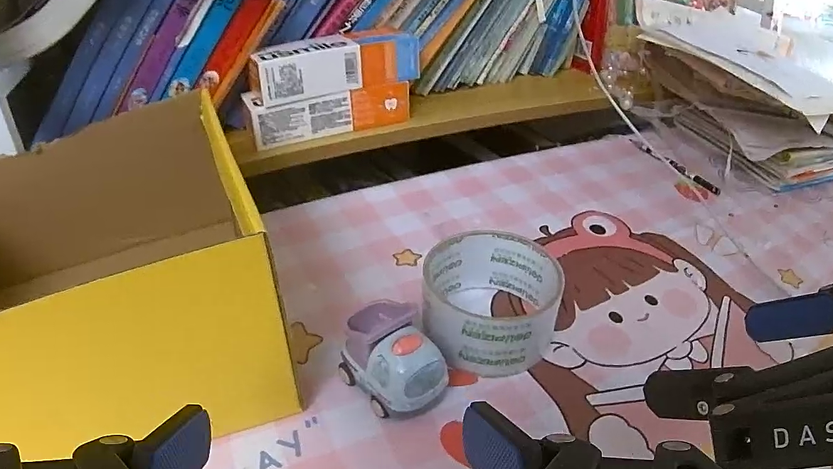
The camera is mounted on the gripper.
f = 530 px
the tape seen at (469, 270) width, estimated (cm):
7.5
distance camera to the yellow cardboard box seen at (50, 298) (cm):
18.9
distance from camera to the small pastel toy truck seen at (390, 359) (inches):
10.2
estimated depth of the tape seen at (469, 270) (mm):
340
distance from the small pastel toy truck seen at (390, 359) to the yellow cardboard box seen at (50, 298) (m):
0.159
